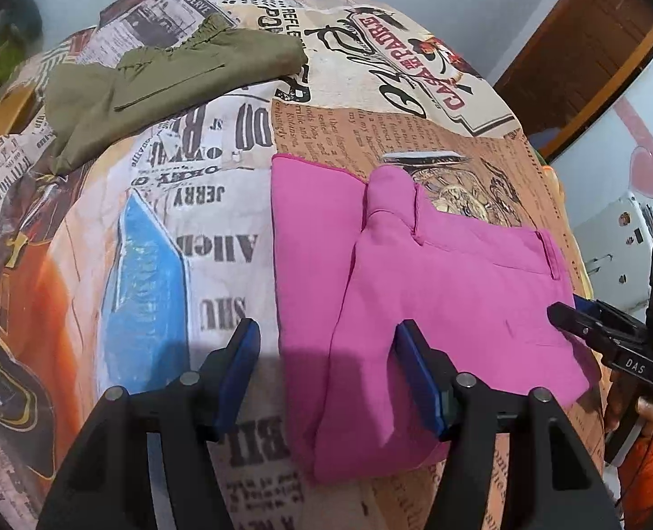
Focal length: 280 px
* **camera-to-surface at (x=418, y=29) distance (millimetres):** 366
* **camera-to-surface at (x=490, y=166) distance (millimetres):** 300
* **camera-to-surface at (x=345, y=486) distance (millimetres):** 91
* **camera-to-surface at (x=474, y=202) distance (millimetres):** 236
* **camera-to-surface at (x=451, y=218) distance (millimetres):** 178
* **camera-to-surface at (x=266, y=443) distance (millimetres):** 91
